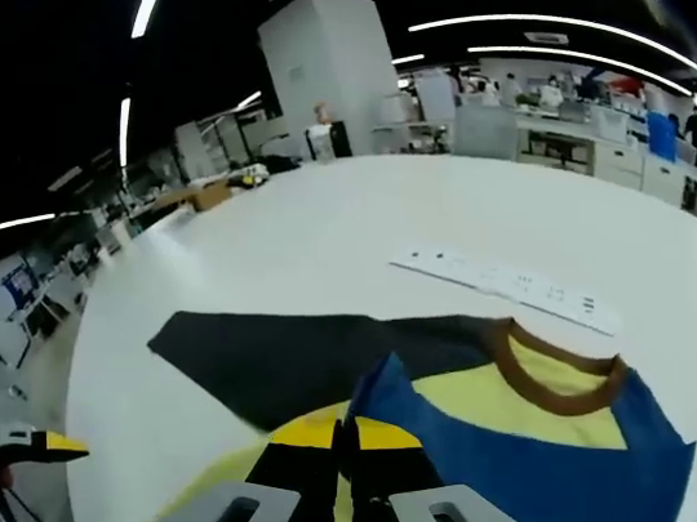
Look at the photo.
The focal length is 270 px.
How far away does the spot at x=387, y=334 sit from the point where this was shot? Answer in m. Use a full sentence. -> The distance between the camera and the spot at x=387, y=334 comes out to 0.25 metres.
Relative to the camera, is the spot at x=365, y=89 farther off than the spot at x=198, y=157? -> No
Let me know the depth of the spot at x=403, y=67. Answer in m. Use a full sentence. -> The z-distance from the camera to the spot at x=403, y=67 is 4.79 metres.
